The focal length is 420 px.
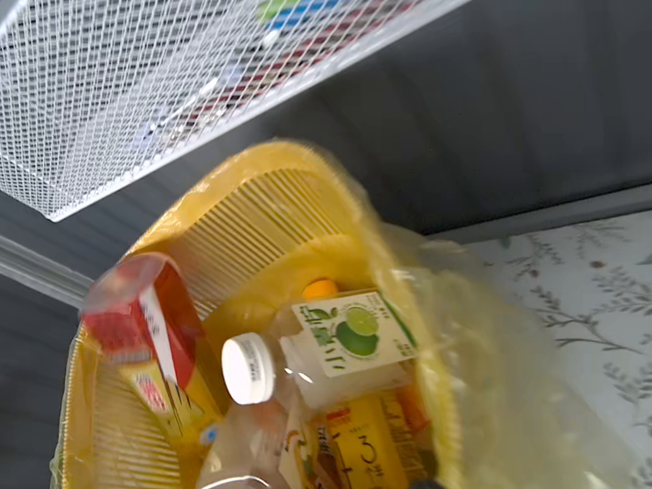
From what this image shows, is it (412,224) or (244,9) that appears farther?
(412,224)

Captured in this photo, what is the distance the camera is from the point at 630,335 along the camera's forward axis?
422 millimetres

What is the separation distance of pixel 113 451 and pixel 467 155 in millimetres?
392

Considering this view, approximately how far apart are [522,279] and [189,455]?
349 mm

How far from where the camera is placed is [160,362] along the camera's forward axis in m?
0.270

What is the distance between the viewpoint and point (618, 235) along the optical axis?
18.03 inches

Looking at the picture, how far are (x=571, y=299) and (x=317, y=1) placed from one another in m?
0.357

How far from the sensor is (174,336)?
0.902ft

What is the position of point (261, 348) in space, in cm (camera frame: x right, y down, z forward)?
(-4.1, 6.0, 26.0)

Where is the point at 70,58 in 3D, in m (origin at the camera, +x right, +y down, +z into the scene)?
(-0.179, -0.126, 0.268)

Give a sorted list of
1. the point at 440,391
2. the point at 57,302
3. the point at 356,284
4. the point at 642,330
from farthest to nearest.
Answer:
the point at 57,302 > the point at 642,330 > the point at 356,284 > the point at 440,391

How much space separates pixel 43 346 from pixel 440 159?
0.682 metres

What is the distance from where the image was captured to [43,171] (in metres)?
0.259

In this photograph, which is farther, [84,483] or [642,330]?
[642,330]

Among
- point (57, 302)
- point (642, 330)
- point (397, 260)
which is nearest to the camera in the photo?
point (397, 260)

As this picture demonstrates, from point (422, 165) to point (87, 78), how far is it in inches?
12.57

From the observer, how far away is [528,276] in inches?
18.72

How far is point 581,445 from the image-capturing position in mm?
201

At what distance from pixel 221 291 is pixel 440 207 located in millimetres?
273

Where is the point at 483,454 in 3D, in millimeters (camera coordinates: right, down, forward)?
(49, 65, 159)

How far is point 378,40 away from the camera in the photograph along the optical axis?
0.178 meters

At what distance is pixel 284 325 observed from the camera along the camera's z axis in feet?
0.946

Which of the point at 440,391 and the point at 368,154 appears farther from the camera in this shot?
the point at 368,154
